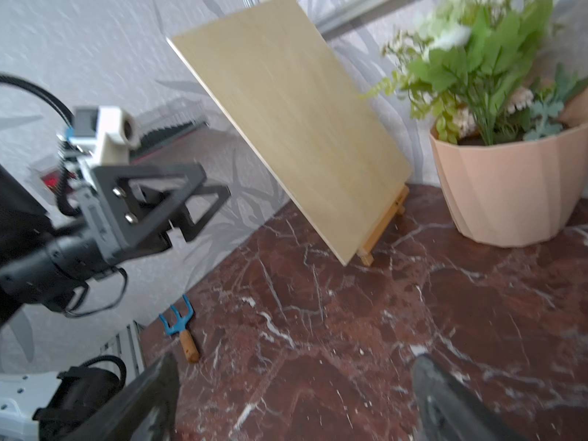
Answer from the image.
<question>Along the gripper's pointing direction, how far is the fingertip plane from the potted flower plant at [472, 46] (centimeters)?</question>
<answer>Approximately 31.2 cm.</answer>
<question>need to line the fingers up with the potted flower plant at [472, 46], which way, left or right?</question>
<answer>Right.</answer>
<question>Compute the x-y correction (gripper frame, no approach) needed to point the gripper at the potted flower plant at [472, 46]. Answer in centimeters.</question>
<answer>22.3 cm right / 13.4 cm up.</answer>
